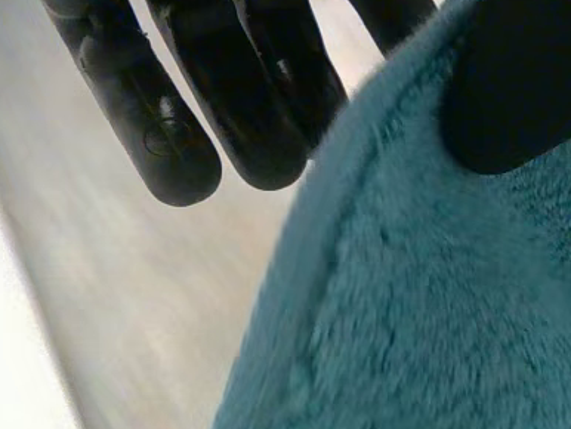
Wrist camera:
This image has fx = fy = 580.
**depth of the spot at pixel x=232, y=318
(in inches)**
About 24.9 in

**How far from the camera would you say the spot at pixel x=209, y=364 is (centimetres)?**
About 62.3 cm

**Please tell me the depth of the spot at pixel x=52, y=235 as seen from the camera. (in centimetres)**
About 76.6 cm

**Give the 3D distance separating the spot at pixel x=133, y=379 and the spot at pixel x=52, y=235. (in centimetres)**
About 23.3 cm

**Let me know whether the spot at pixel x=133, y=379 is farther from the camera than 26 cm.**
Yes

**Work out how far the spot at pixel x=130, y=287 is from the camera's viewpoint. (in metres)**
About 0.699 m

